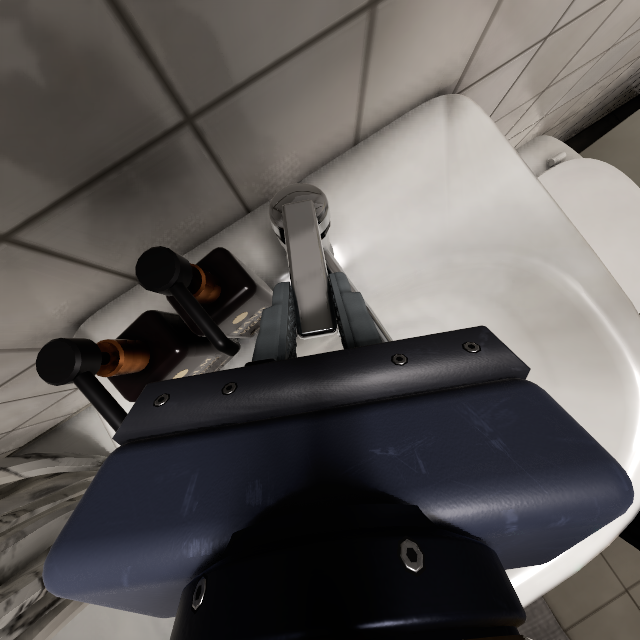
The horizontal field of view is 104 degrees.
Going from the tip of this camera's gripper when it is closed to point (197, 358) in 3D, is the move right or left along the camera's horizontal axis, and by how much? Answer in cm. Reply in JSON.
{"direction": "left", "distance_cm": 9.2}

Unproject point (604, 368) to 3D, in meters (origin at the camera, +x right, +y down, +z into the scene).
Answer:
(0.327, 0.056, 0.283)

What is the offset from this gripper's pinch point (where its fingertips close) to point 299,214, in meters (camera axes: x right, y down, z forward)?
(-0.009, -0.053, 0.006)

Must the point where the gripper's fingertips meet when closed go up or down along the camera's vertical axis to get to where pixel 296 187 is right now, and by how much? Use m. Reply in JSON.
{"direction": "up", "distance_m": 0.080}

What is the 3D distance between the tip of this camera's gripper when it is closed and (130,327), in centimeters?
13.2

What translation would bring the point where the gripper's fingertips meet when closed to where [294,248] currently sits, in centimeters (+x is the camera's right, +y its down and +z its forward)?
(-1.1, -2.7, -0.3)

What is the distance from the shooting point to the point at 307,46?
0.172m

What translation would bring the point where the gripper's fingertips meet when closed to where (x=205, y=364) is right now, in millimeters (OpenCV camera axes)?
(-98, 59, 59)

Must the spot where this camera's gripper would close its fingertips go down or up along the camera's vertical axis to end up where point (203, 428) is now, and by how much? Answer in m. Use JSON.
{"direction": "down", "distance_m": 0.048}

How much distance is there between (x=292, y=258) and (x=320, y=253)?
0.059 feet

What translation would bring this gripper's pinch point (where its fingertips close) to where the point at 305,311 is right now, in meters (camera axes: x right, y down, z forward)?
(-0.003, 0.014, -0.018)

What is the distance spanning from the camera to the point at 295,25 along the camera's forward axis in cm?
15.7

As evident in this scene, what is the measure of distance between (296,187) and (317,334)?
118 millimetres

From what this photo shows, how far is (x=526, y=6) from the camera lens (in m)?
0.256

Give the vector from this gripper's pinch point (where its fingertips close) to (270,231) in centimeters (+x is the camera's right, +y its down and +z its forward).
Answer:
(-5.3, -8.6, 13.0)

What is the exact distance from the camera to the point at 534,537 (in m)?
0.046

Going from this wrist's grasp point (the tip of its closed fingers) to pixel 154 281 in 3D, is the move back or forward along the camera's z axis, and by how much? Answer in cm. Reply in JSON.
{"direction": "back", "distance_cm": 3.9}

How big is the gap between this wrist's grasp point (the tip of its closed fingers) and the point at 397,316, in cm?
24.0

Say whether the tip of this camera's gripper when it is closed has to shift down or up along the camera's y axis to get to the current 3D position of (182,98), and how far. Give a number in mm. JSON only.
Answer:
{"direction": "up", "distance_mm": 122}

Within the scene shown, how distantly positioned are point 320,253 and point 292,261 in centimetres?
1.9
